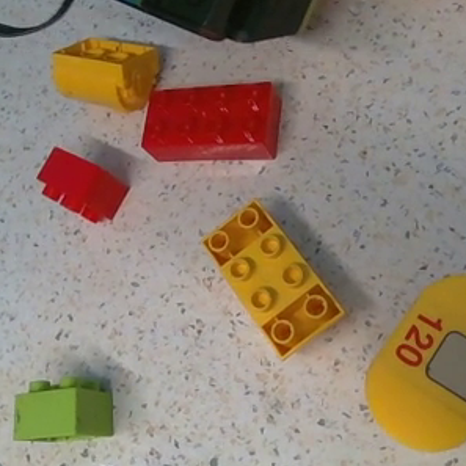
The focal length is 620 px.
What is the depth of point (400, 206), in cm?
26.1
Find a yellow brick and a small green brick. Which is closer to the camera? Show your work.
Yellow brick: pixel (99, 71), depth ~ 30.9 cm
Small green brick: pixel (71, 410), depth ~ 25.4 cm
Depths: 25.4 < 30.9
Answer: small green brick
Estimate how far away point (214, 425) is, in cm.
26.1
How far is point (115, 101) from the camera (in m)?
0.32
